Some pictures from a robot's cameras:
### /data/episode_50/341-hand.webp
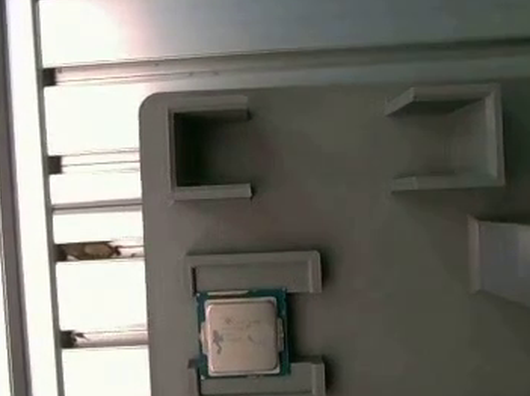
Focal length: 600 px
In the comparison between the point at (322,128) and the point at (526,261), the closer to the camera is the point at (526,261).
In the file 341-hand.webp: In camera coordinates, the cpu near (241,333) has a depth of 0.248 meters.
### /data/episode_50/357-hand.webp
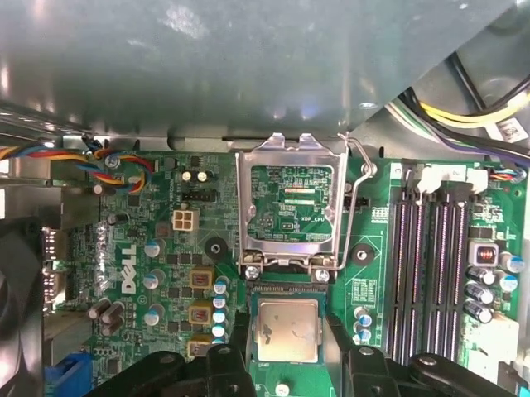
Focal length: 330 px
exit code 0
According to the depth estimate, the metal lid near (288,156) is 0.139 meters from the camera.
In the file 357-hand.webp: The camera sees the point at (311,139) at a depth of 0.132 meters.
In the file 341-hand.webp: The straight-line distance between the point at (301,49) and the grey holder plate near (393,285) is 0.112 meters.
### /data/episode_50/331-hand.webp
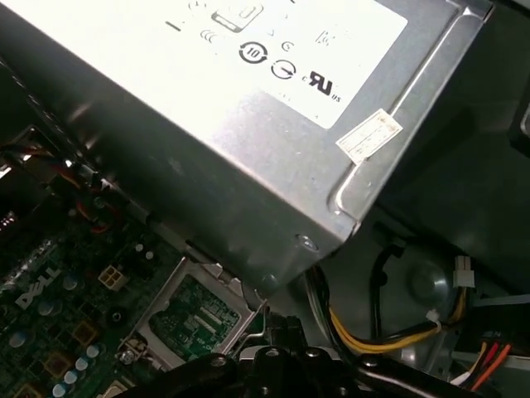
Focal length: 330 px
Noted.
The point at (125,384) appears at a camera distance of 0.168 meters.
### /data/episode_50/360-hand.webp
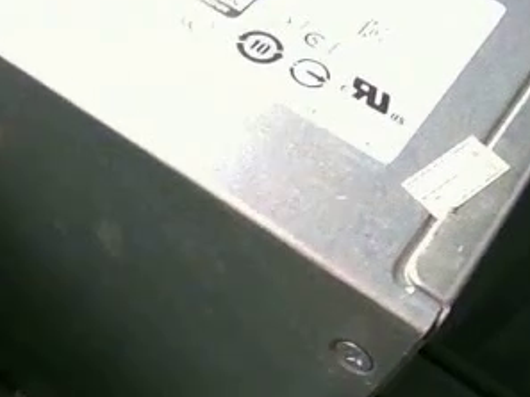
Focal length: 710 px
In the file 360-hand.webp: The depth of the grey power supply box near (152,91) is 0.097 meters.
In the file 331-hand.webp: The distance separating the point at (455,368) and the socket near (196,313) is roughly 0.160 meters.
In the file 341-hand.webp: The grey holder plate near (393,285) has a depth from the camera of 0.264 meters.
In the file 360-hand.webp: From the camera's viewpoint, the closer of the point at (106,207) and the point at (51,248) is the point at (106,207).
